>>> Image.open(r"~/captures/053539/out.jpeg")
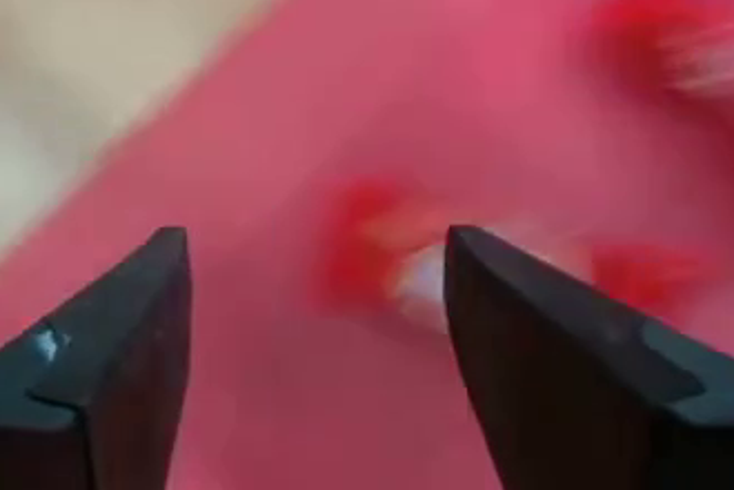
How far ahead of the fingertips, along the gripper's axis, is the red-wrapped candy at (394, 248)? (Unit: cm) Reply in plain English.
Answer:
The red-wrapped candy at (394, 248) is 8.2 cm ahead.
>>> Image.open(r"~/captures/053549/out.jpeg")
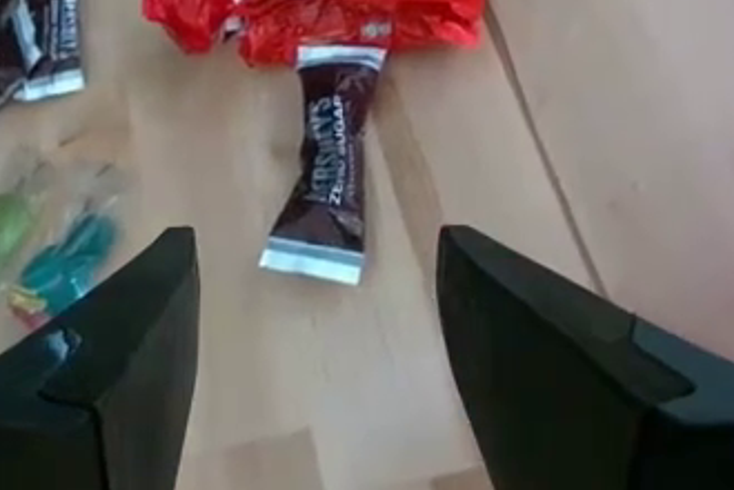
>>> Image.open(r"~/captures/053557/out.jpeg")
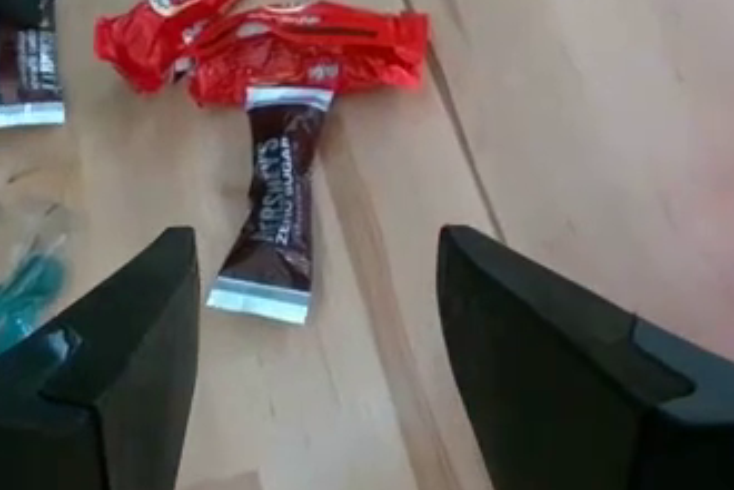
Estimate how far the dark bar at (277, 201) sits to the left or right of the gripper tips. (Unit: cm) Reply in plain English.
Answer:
That's 0.7 cm left.
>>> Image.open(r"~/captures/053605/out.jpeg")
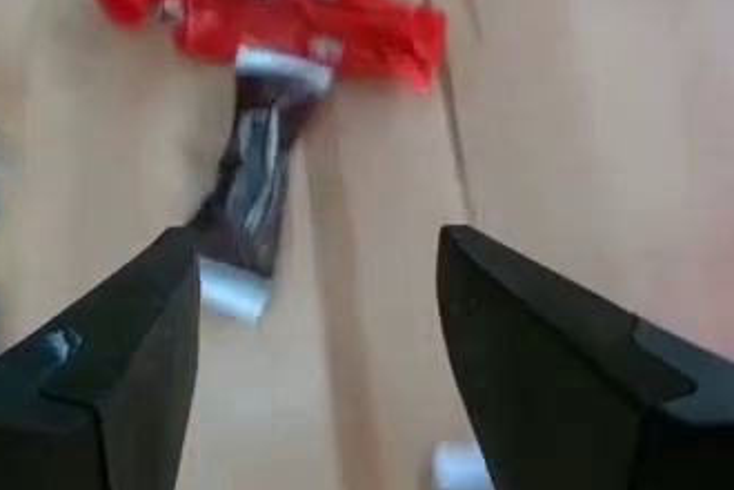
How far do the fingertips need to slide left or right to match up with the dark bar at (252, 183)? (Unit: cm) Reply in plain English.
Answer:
It comes to 1.4 cm left.
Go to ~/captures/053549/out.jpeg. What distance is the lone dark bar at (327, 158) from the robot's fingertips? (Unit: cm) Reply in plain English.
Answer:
Around 11.4 cm to the lone dark bar at (327, 158).
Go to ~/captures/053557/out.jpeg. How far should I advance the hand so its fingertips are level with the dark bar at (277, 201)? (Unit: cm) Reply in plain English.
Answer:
10.9 cm along the approach axis.
